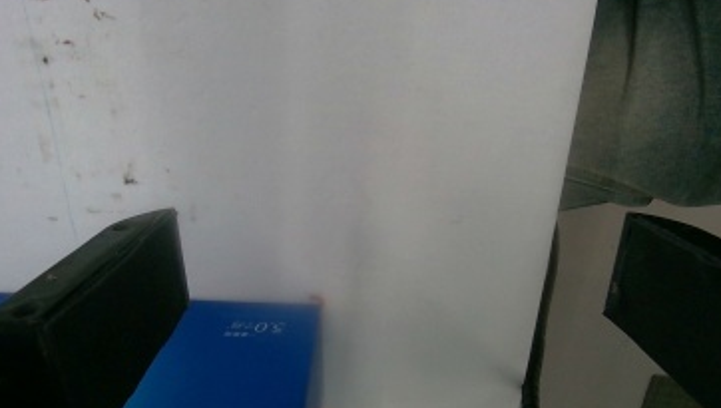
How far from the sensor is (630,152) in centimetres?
35.6

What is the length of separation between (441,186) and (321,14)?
0.12 m

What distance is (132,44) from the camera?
0.753ft

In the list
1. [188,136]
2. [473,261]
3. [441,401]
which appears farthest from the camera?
[441,401]

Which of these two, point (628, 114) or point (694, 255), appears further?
point (628, 114)

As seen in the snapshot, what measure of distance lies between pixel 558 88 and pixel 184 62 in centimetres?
20.5

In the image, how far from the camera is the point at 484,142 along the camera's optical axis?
0.25m

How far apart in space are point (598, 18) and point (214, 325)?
0.38 meters

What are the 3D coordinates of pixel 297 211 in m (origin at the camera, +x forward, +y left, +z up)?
(0.261, 0.038, -0.005)

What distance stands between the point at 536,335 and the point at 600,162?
0.526 feet

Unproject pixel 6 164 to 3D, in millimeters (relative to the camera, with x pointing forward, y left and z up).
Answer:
(250, 209, 24)

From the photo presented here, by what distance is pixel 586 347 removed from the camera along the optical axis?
1080 millimetres

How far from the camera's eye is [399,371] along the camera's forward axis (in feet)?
0.98

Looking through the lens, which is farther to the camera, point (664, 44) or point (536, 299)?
point (664, 44)

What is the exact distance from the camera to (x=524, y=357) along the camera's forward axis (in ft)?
0.97

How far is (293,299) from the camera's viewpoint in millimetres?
281

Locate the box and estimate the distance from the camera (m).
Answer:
(230,379), 0.213 m

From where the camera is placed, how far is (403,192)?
25.8 centimetres
